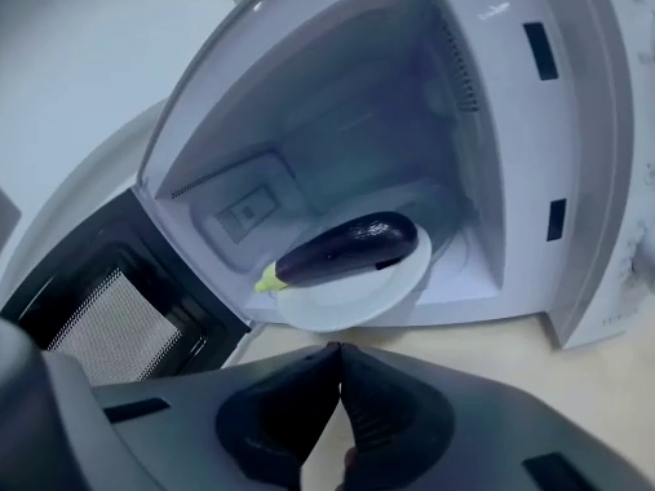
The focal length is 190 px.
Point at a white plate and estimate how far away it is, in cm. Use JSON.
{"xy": [344, 302], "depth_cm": 15.1}
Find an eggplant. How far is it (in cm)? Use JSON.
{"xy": [379, 238], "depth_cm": 14.6}
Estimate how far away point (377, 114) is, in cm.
26.8
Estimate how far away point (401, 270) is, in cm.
14.6
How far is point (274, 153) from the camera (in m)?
0.332
